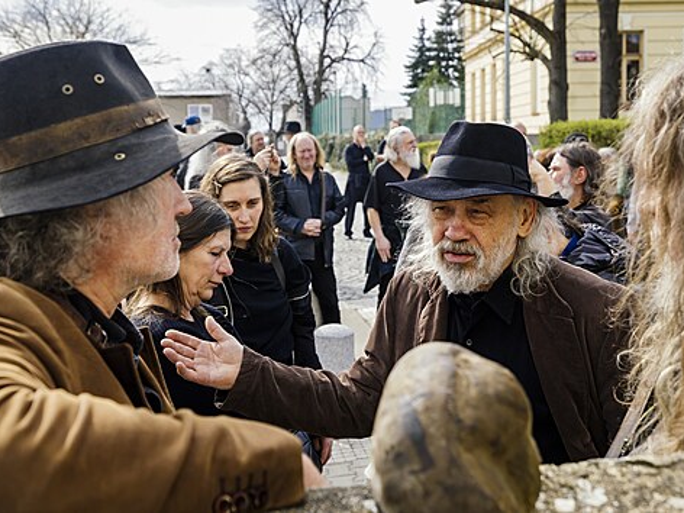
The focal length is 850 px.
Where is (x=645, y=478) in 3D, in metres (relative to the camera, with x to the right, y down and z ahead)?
(0.47, 0.34, 1.31)

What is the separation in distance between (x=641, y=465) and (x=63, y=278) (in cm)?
112

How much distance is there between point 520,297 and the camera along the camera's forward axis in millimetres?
2882

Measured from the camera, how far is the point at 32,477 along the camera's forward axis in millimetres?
1111

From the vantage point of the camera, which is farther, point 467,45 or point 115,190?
point 467,45

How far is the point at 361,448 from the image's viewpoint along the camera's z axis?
5.67 metres

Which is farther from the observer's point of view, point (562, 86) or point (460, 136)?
point (562, 86)

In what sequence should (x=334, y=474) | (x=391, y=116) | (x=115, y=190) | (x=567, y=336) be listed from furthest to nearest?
(x=391, y=116), (x=334, y=474), (x=567, y=336), (x=115, y=190)

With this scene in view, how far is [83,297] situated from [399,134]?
7412 mm

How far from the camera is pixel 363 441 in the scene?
5854 mm

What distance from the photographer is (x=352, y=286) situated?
11866 mm

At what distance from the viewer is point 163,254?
185cm

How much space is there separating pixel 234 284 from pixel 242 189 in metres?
0.57

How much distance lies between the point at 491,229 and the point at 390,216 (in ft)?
18.8

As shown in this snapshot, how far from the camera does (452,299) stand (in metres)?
2.96

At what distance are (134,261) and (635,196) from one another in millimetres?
1281

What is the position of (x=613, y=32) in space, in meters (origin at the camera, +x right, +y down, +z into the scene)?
(5.82, -4.79, 18.08)

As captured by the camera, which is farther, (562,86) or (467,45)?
(467,45)

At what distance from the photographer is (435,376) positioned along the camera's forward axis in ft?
3.38

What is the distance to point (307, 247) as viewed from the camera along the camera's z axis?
7.76 m

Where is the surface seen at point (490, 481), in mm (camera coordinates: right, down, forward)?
(178, 270, 1013)

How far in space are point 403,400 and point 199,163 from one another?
6.72 meters

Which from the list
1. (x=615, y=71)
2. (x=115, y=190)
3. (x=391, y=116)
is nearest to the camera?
(x=115, y=190)
